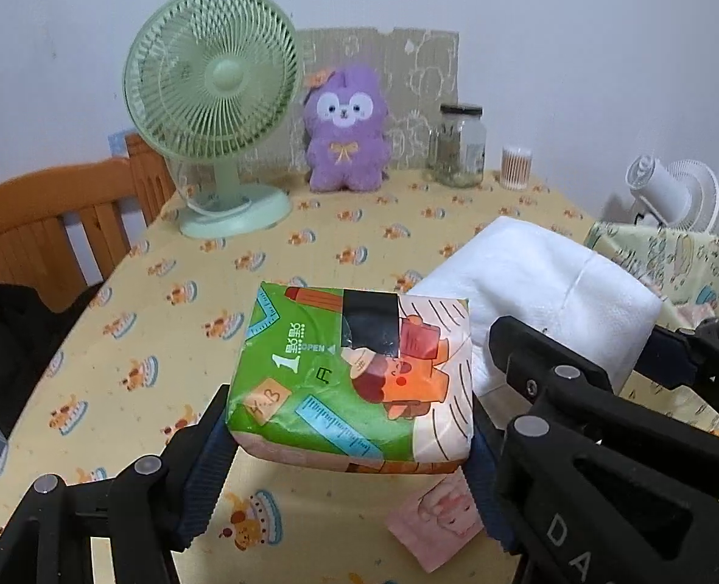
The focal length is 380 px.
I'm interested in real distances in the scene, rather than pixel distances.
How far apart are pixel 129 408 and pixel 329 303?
0.728 ft

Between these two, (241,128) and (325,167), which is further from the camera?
(325,167)

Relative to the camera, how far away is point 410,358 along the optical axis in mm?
109

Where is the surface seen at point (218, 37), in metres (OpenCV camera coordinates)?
(-0.150, -0.277, 0.317)

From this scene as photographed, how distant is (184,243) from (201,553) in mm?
409

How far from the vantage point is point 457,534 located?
16.1 cm

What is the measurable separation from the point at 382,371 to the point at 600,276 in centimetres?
8.6

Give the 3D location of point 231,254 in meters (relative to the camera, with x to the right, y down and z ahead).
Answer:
(-0.154, -0.045, 0.433)

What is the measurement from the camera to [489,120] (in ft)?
2.182

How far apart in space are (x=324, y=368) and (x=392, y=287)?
0.263m

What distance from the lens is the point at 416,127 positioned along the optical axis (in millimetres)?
663

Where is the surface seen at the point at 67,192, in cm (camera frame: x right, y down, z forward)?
(-60.4, -20.9, 58.5)

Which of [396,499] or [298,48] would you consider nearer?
[396,499]

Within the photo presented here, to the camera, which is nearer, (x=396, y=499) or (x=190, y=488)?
(x=190, y=488)

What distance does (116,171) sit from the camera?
0.587 m

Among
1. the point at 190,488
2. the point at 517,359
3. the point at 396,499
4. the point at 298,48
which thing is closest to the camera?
the point at 190,488

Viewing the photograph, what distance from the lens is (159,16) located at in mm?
268

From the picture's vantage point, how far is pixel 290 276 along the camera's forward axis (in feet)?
1.277

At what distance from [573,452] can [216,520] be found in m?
0.198

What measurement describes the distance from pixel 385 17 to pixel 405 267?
1.582 feet

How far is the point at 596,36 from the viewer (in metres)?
0.554

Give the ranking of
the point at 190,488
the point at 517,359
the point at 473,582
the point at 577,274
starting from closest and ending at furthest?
the point at 190,488
the point at 517,359
the point at 577,274
the point at 473,582

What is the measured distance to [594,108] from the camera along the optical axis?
2.142 ft
